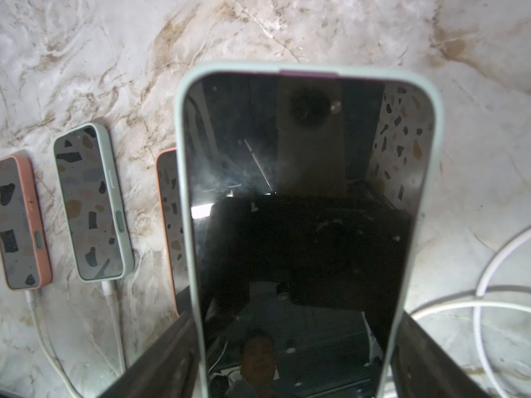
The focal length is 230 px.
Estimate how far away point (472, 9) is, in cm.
14.8
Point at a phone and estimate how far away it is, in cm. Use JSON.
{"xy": [83, 152], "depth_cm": 23.8}
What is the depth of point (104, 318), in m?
0.26
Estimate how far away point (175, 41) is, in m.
0.21
